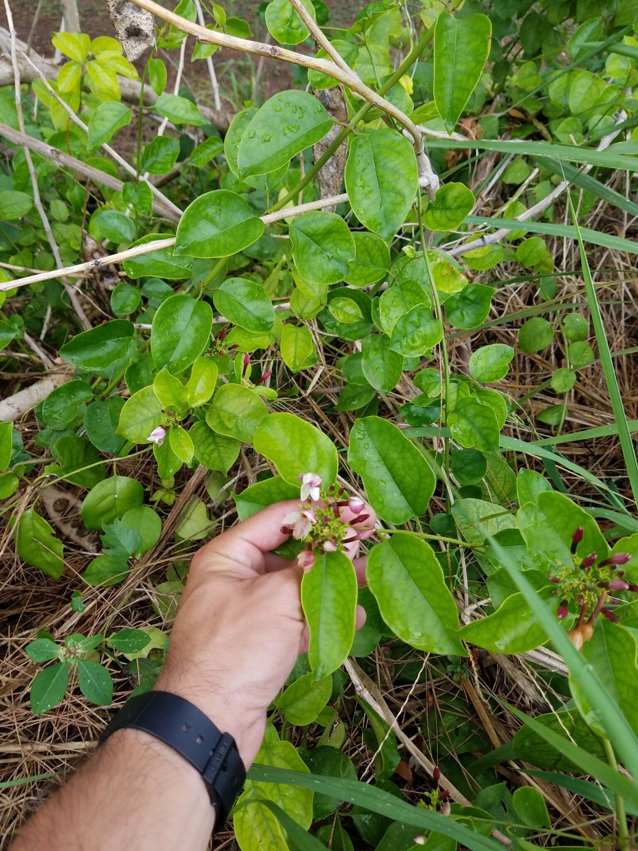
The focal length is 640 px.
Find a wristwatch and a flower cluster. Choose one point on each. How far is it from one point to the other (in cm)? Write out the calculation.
Wristwatch: pixel (188, 742), depth ≈ 30.7 cm
Flower cluster: pixel (324, 520), depth ≈ 29.6 cm
Difference in the image plane ≈ 12.6 cm
Depth difference = 30.7 - 29.6 = 1.1 cm
Distance = √(difference in the image plane² + depth difference²) = √(12.6² + 1.1²) = 12.6 cm
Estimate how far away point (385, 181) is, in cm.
30.4
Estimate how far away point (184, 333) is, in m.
0.341
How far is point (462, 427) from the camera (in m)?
0.338
